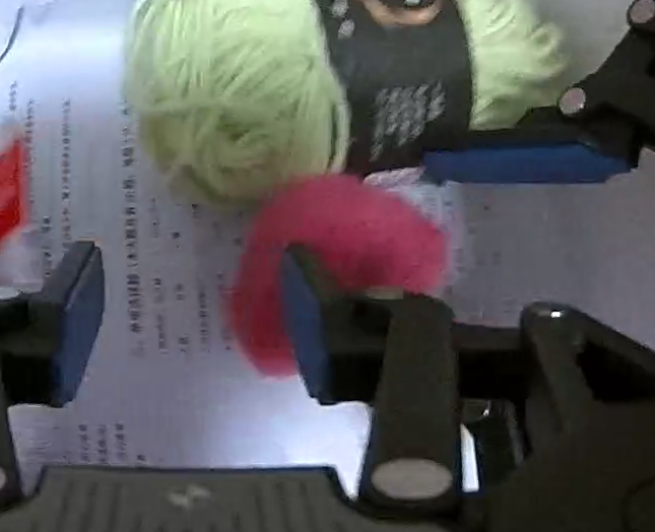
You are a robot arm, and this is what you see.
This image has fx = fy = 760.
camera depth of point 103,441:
21.4 centimeters.
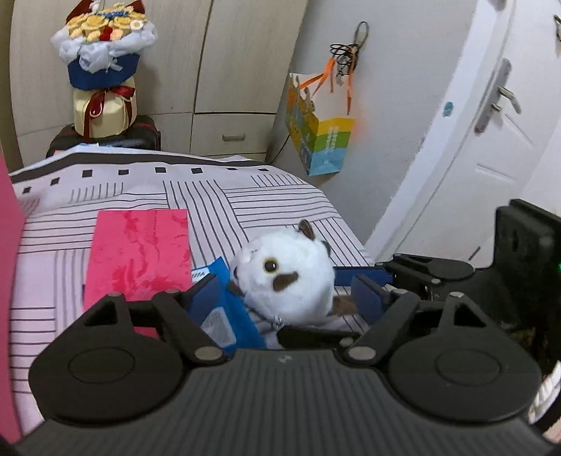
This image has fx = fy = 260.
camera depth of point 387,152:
57.4 centimeters.
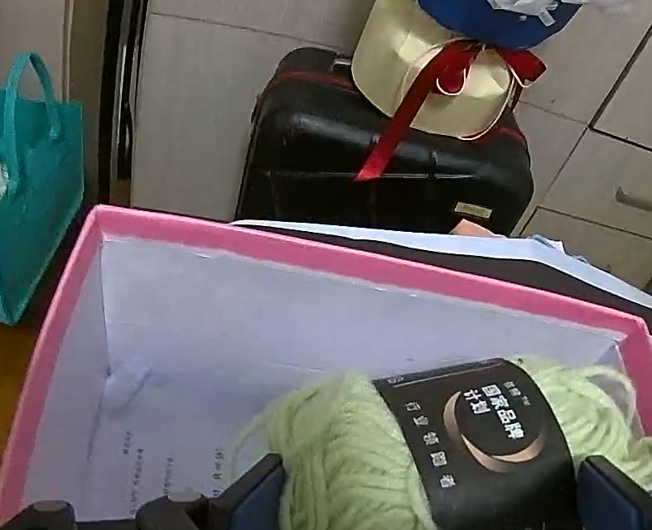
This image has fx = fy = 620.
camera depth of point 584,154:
96.8 centimeters.
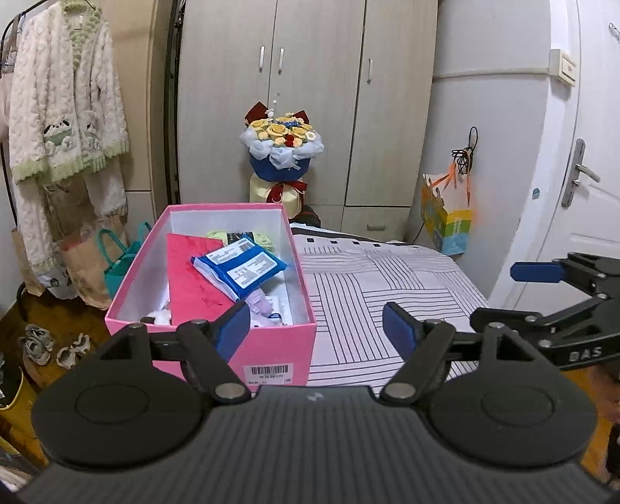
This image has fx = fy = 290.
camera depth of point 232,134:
103.1 centimeters.
